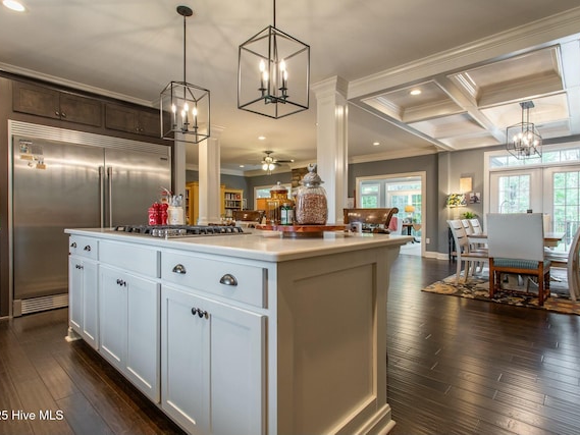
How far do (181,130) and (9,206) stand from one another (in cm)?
211

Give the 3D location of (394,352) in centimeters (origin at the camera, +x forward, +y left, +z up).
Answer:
(224, -76, -98)

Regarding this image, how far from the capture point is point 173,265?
1385 mm

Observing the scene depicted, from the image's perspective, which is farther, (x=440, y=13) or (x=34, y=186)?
(x=34, y=186)

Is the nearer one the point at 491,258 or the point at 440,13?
the point at 440,13

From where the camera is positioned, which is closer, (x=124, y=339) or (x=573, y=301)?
(x=124, y=339)

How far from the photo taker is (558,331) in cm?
262

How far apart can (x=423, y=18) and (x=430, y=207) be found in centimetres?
552

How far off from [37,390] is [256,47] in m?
3.09

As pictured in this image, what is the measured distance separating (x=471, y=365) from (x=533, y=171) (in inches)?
224

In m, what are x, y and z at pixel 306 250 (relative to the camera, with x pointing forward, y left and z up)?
(1.03, -0.05, -0.11)

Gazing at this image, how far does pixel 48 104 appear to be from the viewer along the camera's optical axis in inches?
135

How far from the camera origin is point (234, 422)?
1102 mm

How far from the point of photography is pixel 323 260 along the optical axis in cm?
113

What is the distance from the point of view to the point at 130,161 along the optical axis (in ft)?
12.9

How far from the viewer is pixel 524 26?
2582 millimetres

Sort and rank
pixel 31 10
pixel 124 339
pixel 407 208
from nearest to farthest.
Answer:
1. pixel 124 339
2. pixel 31 10
3. pixel 407 208

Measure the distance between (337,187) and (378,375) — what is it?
2.53 meters

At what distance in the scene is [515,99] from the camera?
12.6 ft

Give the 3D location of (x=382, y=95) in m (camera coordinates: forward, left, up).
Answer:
(4.08, -1.22, 1.60)

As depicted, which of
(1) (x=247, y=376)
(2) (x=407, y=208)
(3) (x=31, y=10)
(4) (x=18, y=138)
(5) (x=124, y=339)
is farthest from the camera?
(2) (x=407, y=208)

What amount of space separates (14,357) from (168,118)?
3.20 metres

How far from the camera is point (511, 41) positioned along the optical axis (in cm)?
269
